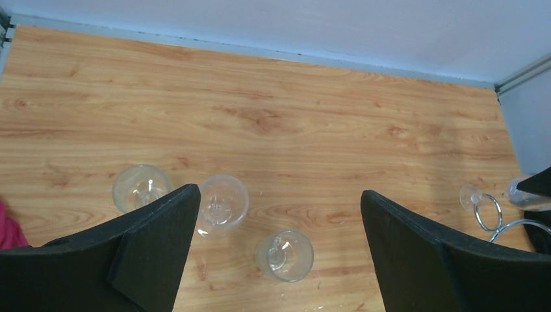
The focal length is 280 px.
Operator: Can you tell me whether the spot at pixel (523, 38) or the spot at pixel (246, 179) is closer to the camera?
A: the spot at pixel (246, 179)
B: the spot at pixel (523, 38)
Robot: A: the spot at pixel (246, 179)
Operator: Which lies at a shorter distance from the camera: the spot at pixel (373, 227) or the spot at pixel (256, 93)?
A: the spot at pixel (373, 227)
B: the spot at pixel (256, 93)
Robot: A: the spot at pixel (373, 227)
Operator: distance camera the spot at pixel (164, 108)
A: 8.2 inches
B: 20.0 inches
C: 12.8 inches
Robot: B: 20.0 inches
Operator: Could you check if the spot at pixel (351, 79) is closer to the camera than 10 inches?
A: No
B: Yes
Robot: A: No
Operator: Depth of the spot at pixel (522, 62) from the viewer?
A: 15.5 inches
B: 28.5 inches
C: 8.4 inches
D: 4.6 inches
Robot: B: 28.5 inches
